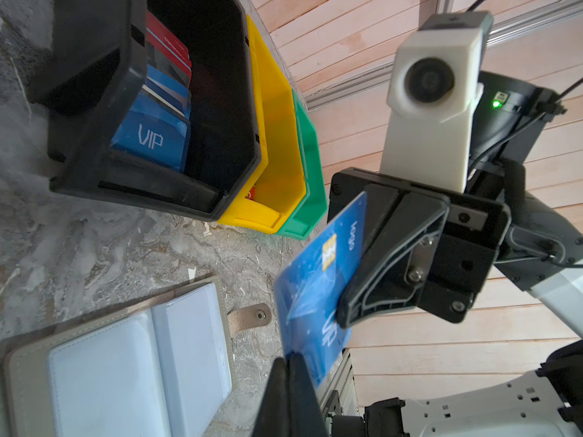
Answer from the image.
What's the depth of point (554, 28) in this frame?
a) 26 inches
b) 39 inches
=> a)
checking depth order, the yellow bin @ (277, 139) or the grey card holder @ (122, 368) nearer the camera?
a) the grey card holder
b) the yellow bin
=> a)
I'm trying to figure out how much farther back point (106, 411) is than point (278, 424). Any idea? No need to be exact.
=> 3 inches.
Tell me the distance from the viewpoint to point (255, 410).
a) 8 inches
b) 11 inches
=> b)
